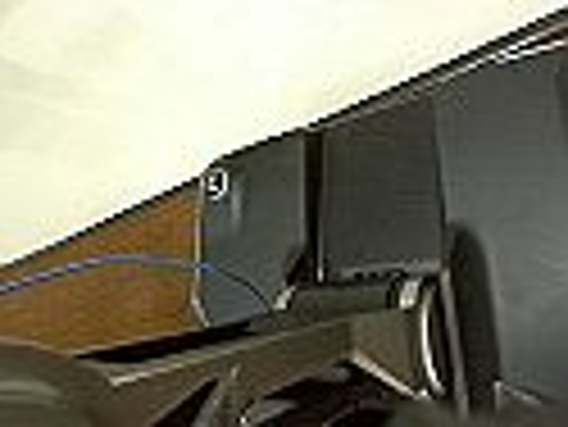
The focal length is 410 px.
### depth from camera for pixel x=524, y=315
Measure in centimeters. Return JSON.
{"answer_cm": 39.1}

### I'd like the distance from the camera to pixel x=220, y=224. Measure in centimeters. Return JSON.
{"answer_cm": 68.8}

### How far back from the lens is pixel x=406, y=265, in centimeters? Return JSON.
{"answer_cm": 49.6}

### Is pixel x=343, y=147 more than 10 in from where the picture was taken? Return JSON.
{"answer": true}

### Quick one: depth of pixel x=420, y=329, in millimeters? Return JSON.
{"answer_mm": 375}

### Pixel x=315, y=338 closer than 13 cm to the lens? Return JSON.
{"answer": false}

